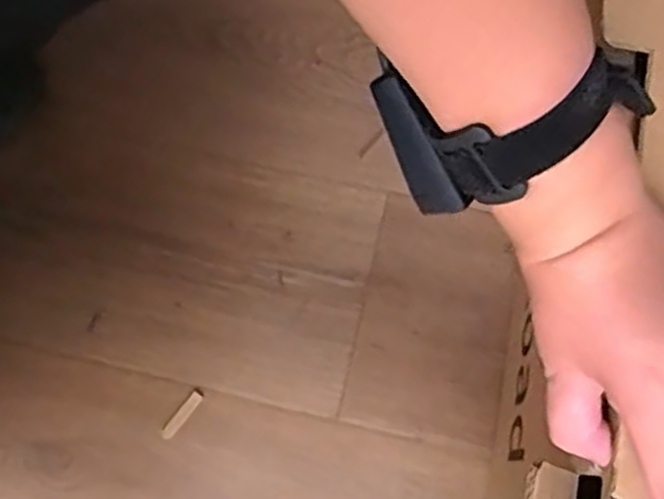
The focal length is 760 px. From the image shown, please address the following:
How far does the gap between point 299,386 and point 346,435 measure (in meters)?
0.054

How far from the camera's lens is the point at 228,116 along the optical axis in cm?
69.4

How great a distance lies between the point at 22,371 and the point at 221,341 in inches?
6.55

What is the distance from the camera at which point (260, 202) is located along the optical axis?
2.217 feet

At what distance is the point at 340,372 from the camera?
2.059 feet

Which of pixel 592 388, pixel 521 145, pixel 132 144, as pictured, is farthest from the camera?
pixel 132 144

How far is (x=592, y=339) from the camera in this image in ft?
0.986

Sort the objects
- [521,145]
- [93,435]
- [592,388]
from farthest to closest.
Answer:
1. [93,435]
2. [592,388]
3. [521,145]

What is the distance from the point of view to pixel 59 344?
0.636m

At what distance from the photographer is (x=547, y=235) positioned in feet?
1.002

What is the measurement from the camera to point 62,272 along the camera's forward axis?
0.652 metres

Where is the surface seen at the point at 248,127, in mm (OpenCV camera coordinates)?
(-76, -112, 693)

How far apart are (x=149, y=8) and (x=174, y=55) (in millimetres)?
54

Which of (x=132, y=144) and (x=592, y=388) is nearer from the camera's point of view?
(x=592, y=388)

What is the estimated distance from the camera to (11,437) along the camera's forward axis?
0.615 m

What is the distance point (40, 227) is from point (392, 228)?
1.010 feet

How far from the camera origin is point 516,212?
0.990 ft

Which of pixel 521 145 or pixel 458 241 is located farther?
pixel 458 241

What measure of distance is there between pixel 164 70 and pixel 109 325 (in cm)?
24.0

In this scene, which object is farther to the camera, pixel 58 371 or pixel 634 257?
pixel 58 371

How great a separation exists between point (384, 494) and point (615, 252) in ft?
1.184

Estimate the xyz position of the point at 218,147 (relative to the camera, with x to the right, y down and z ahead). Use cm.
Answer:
(-10.3, -9.2, 68.5)

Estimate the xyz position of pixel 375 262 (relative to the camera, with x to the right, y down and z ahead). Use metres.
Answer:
(0.037, 0.011, 0.653)
